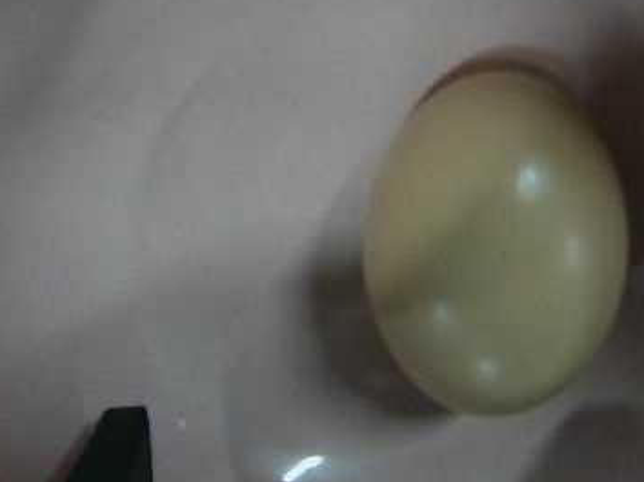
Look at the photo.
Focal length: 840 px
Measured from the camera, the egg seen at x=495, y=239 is 13 cm away.
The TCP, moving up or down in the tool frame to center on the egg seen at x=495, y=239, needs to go 4 cm up.
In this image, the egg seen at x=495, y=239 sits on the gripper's right.
